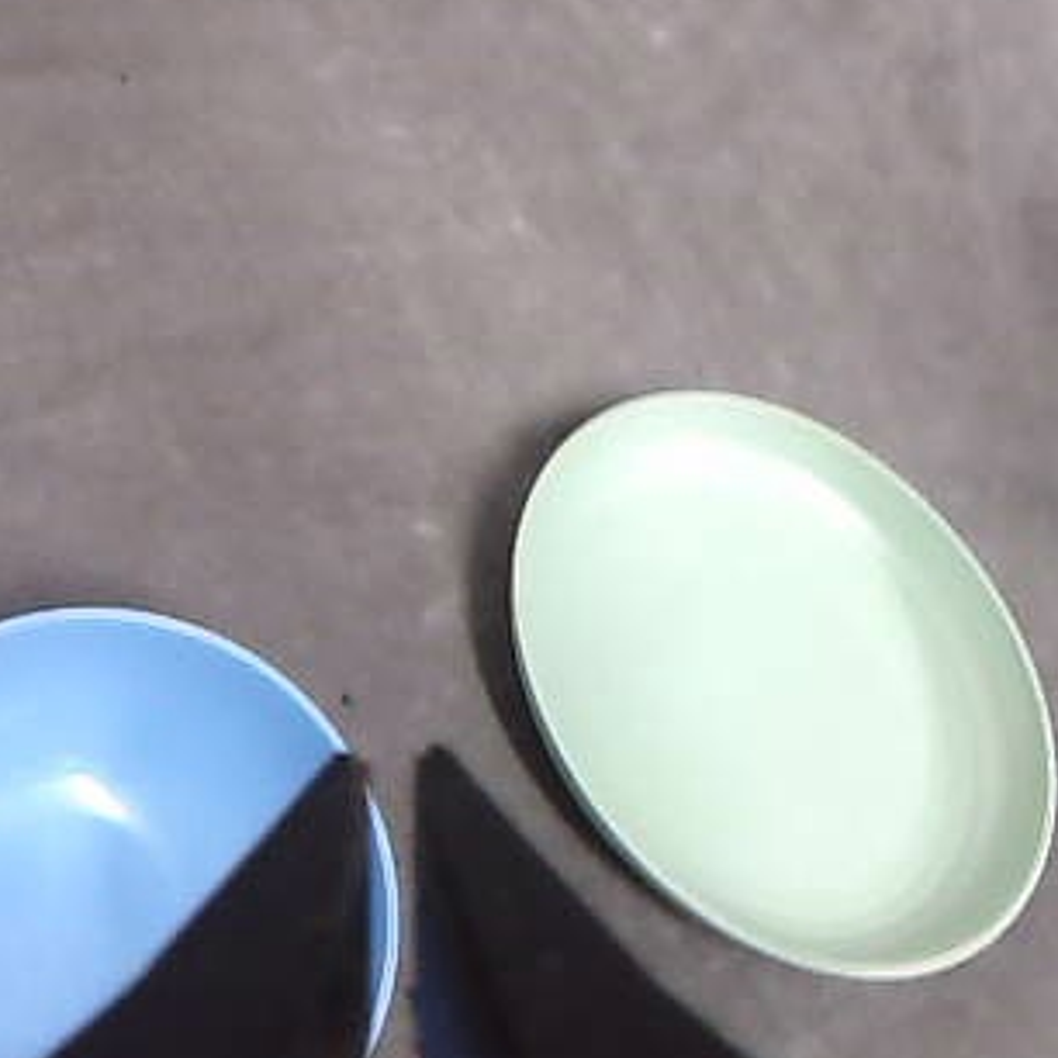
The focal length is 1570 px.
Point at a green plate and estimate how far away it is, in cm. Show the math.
Pixel: (779, 679)
Endpoints: (553, 456), (1012, 916)
Size in the image = sqrt((1012 - 553)^2 + (916 - 456)^2) = 650 px
Real size: about 19.9 cm
Depth = focal length * real size / size in the image = 1570 * 19.9 / 650 = 48.1 cm
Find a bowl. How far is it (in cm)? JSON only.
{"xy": [60, 783], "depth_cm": 40.5}
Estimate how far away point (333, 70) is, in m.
0.606
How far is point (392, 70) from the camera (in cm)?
62.0
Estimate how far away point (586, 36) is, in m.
0.683
